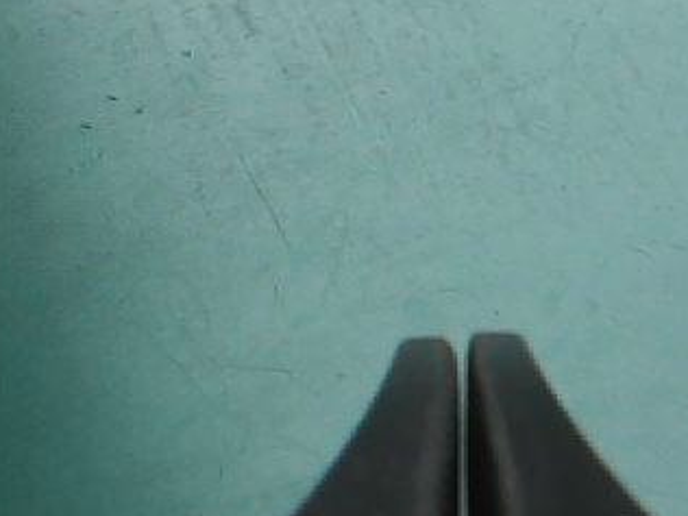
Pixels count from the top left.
**what depth is the surface at 397,268 at
[cm] Digits only.**
33.9

**How long would a straight line from the surface at 397,268 to the surface at 112,316 be, in cm? Digits only.**
8.6

**I'd like the distance from the camera to the surface at 112,316. [cm] Digits only.**
33.2

**What's the depth of the surface at 416,514 in this frame, in cm? Digits only.**
8.4

**i need the depth for the surface at 434,297
[cm] Digits only.**
33.4

**What's the range from the camera to the surface at 314,168, in cm? Digits only.**
35.8

**What's the range from the camera to the surface at 406,199, in cm? Digits only.**
35.1

**Please tell me the depth of the surface at 216,258 as seen from the camera. [cm] Digits only.**
34.2

